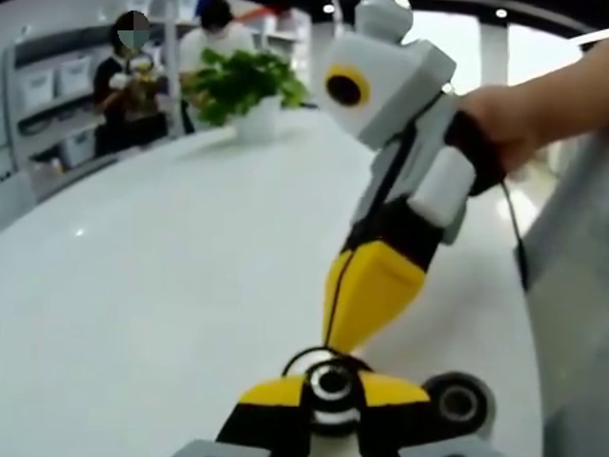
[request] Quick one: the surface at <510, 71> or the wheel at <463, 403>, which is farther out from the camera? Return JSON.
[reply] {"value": "surface at <510, 71>"}
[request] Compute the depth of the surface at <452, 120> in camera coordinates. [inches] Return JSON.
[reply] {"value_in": 4.2}
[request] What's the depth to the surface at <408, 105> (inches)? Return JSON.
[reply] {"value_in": 5.2}
